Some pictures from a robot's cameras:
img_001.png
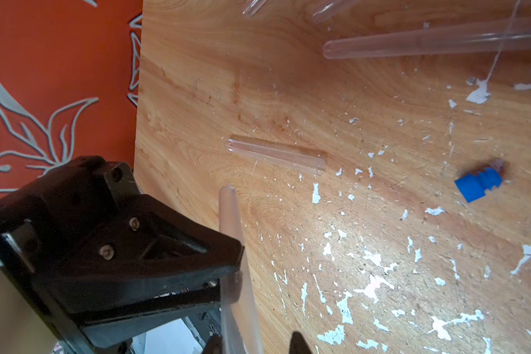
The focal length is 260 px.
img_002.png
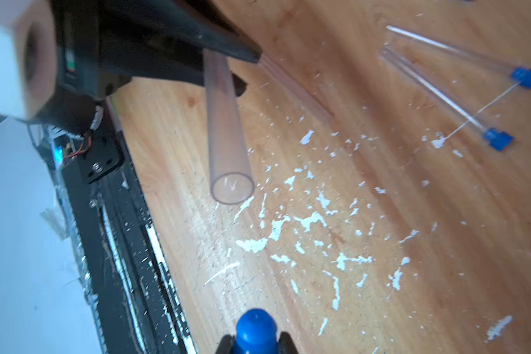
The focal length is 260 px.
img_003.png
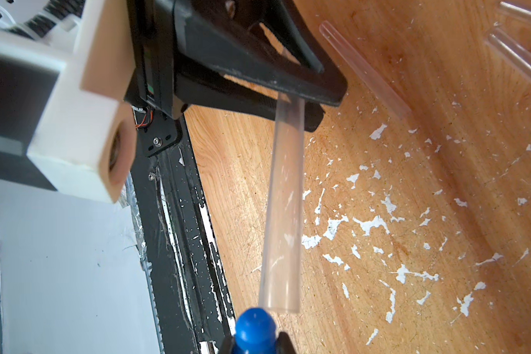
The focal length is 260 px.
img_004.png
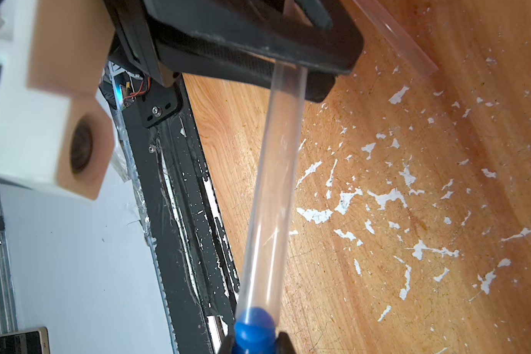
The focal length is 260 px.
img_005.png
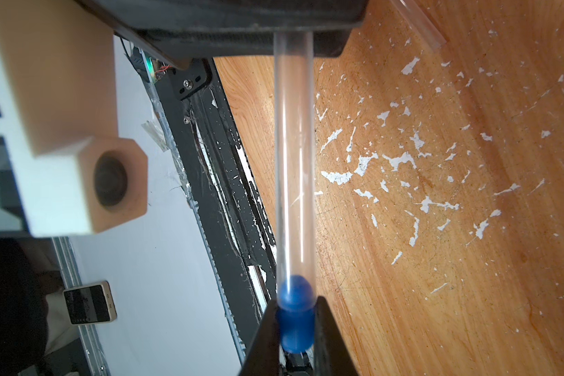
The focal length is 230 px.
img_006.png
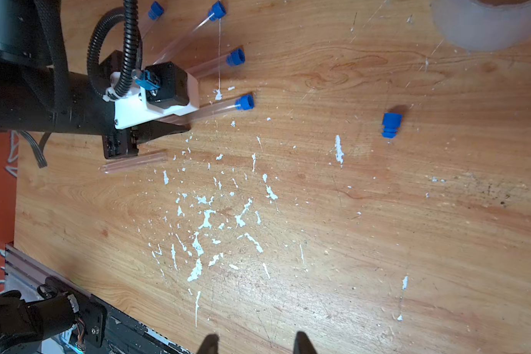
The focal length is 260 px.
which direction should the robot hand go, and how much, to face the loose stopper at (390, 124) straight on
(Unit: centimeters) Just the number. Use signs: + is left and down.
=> (-12.4, -3.9)
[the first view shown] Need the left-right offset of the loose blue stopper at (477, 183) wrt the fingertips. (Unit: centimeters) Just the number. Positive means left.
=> -13.7
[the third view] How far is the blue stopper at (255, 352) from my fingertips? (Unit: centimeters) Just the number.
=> 1.4
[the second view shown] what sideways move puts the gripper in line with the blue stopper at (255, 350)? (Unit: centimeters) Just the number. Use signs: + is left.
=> 0.1
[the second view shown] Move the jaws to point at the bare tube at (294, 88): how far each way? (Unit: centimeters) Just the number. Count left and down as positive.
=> (-4.6, -6.0)
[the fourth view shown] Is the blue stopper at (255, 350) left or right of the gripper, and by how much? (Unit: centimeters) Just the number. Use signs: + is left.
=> 0.1
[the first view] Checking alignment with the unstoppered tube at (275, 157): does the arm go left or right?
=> right
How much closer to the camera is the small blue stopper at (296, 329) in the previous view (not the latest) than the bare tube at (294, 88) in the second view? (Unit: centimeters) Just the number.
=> 25.2
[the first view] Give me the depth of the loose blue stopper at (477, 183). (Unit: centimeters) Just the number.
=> 16.1
